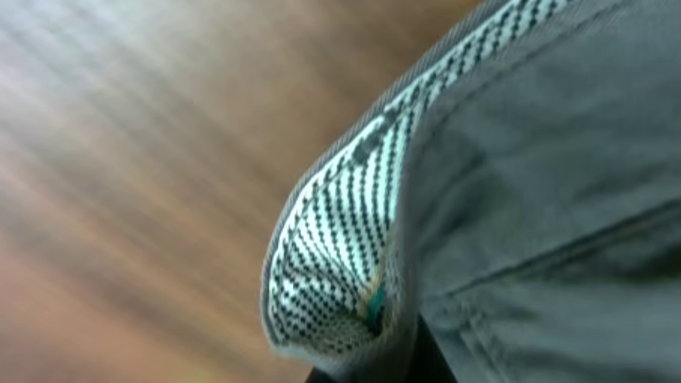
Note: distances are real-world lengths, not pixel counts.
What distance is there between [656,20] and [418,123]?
0.121ft

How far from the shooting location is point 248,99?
0.081m

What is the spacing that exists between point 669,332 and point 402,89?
0.255 feet

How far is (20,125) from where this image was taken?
0.090 meters

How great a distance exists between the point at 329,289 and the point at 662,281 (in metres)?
0.064

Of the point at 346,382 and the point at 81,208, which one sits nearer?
the point at 346,382

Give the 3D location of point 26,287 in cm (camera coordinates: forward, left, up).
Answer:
(11.7, 7.0, -2.1)

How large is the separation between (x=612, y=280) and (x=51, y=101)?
106 millimetres

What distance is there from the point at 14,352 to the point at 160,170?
0.079m

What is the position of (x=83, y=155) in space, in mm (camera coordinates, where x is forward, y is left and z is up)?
(92, 46, 7)

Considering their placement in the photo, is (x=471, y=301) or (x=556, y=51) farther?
(x=471, y=301)

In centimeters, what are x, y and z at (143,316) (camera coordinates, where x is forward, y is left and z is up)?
(11.8, 4.5, -2.8)

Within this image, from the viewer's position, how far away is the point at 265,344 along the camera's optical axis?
0.389 feet

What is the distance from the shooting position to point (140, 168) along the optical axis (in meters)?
0.092

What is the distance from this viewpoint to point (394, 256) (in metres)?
0.089

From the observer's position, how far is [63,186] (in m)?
0.097

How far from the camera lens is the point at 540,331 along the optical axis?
0.100 m

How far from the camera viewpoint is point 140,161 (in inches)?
3.59

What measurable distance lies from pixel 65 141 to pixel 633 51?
0.095 meters

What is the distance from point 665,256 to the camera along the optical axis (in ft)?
0.283

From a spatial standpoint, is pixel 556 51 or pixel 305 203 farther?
pixel 305 203
